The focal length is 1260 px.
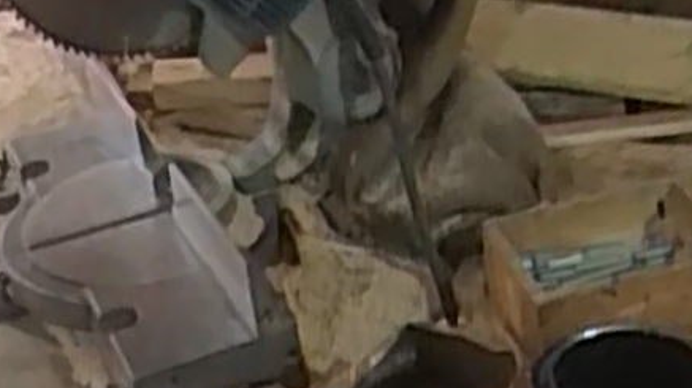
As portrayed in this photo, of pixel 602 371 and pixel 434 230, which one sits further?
pixel 434 230

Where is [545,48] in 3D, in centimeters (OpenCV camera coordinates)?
(16.7, -12.1, 108.5)

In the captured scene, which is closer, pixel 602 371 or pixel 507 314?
pixel 602 371

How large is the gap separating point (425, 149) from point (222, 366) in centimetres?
25.0

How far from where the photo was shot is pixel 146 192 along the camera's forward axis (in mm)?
1043

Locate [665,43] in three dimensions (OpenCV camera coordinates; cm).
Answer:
(26.2, -12.3, 107.1)

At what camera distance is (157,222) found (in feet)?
3.397

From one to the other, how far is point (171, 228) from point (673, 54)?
436mm

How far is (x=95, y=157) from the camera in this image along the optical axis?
3.728ft

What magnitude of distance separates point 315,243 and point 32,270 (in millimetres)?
230

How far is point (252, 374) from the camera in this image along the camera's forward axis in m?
0.897

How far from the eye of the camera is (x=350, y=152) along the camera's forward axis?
101.5 centimetres

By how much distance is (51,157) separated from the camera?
1.170 m

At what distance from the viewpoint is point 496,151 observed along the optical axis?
0.979 m

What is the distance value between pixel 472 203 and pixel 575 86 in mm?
170

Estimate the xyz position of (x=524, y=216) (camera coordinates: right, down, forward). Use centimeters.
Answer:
(13.5, 1.7, 96.6)

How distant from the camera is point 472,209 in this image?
0.974 meters

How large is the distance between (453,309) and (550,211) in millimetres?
104

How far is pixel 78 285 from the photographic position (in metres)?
0.969

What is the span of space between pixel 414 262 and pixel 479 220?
6.1cm
